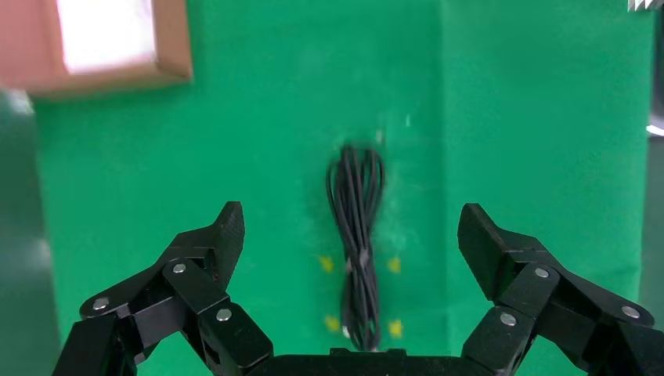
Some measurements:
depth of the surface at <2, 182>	380 mm.
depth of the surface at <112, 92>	342 mm.
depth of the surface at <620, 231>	269 mm.
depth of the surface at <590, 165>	267 mm.
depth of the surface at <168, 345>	367 mm.
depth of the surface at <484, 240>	132 mm.
